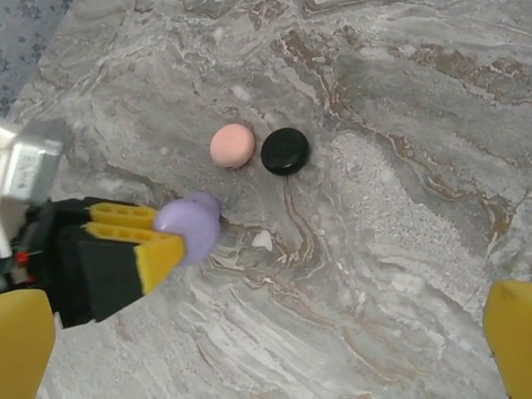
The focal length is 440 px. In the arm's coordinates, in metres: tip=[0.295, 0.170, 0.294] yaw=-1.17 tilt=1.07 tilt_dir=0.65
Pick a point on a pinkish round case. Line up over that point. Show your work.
Pinkish round case: at (230, 146)
Where the gripper would land: (437, 383)
Error right in the image ≈ -0.152 m
Error up in the image ≈ 0.222 m
Image right, in the arm's axes = (cos(yaw), sin(yaw)) = (cos(-1.17), sin(-1.17)) = (0.390, -0.921)
Image up, in the arm's axes = (-sin(yaw), cos(yaw)) = (0.921, 0.390)
Move = error right * image right + error up * image up = -0.152 * (0.390, -0.921) + 0.222 * (0.921, 0.390) = (0.145, 0.227) m
Target = tip + move = (0.295, 0.170) + (0.145, 0.227) = (0.440, 0.397) m
Distance to move = sqrt(0.145^2 + 0.227^2) = 0.269 m
Lined up to begin with (within 0.02 m)? 0.269 >= 0.02, so no
